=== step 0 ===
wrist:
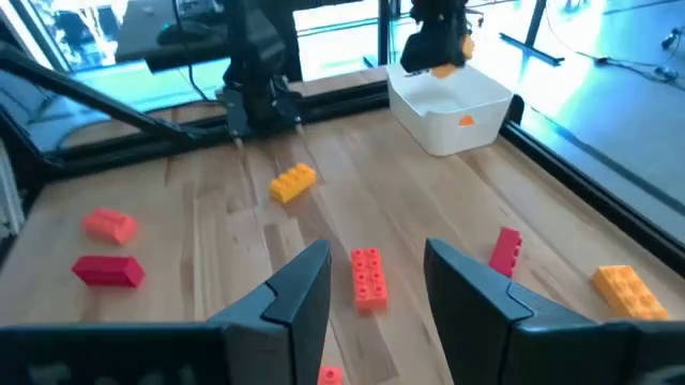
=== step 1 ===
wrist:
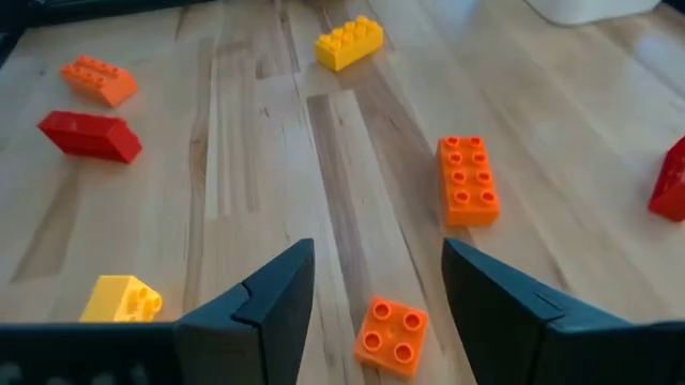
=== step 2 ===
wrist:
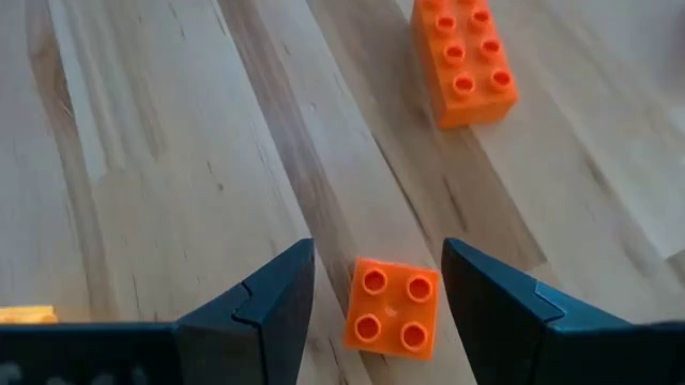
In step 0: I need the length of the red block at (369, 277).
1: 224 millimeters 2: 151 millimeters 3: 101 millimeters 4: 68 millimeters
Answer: 4
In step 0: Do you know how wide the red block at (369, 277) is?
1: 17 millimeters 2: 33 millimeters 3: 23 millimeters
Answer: 2
